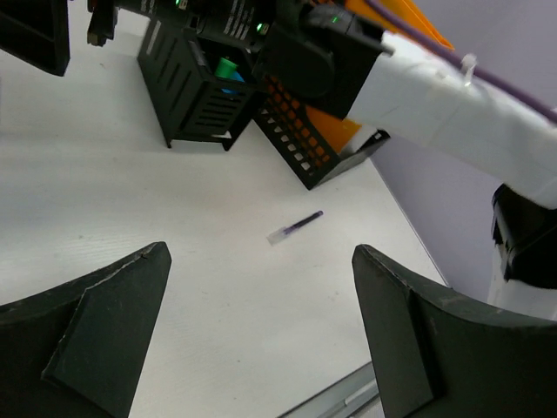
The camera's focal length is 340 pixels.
The estimated depth of point x=238, y=130 from the camera is 0.544 metres.
Point x=311, y=133 is at a depth of 0.579 metres.
When point x=382, y=61 and point x=504, y=195 are compared by distance to the camera, the closer is point x=382, y=61.
Going straight from point x=345, y=95 to point x=504, y=195 covers 0.196 metres.
From the lens, point x=345, y=95 is about 0.235 metres away.
